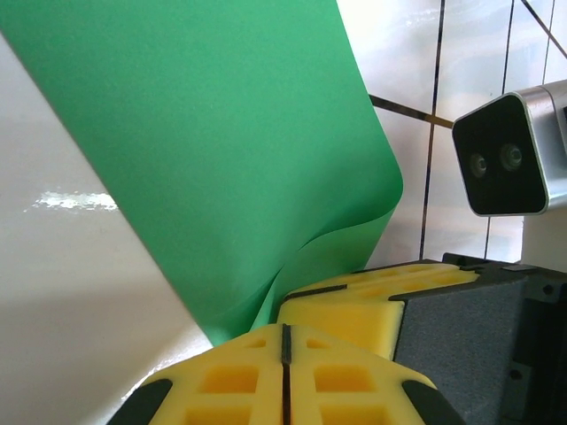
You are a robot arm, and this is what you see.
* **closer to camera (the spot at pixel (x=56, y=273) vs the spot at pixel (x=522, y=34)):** the spot at pixel (x=56, y=273)
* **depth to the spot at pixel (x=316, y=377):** 2.7 inches
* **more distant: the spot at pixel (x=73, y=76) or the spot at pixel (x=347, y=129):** the spot at pixel (x=347, y=129)
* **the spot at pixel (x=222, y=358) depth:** 2.8 inches
